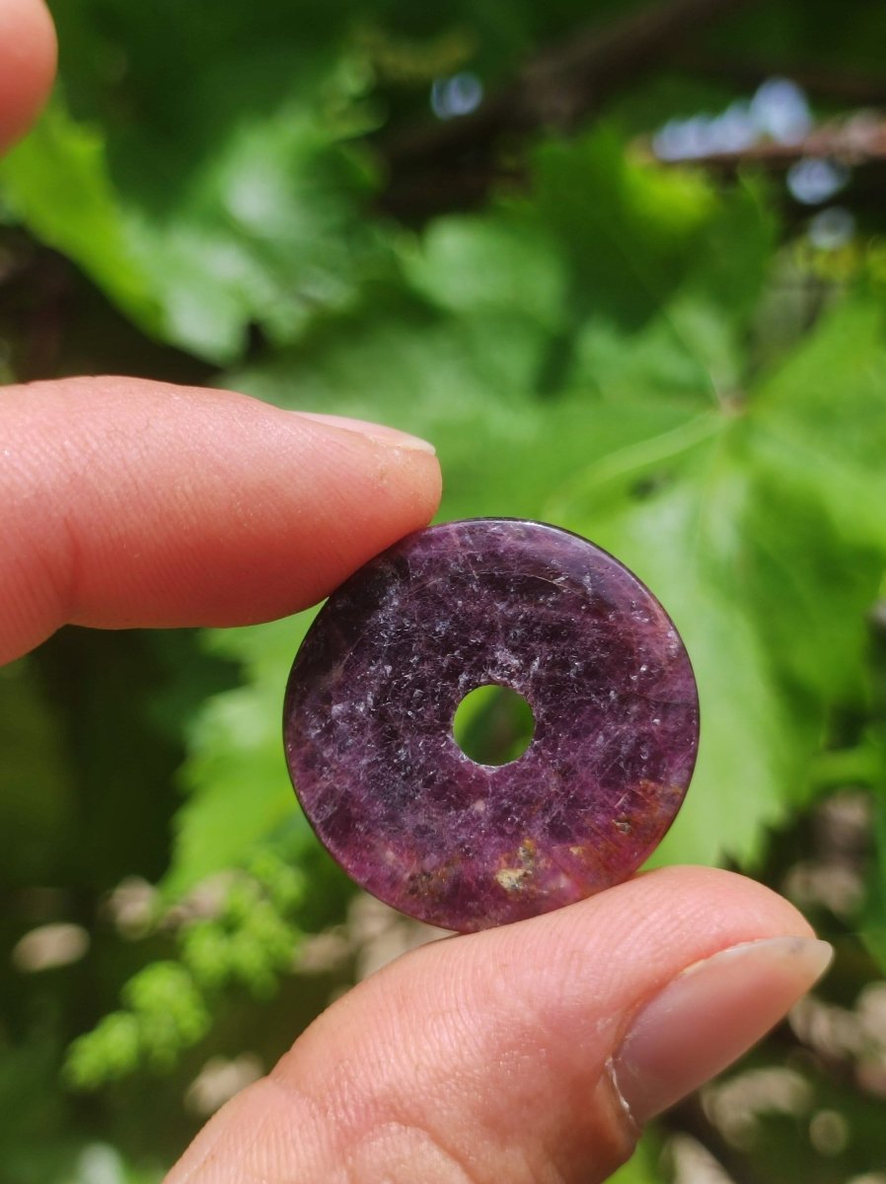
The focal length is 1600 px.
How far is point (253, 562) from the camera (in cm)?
13.5
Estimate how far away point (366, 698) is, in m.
0.118
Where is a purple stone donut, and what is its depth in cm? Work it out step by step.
Location: (419, 689)
Endpoints: (313, 821), (672, 626)
Size in pixels = √((672 - 313)² + (821 - 626)²) = 409 px
Actual size ≈ 3.0 cm
Depth = focal length × actual size / size in pixels = 1600 × 3.0 / 409 = 11.7 cm
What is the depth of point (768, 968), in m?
0.113
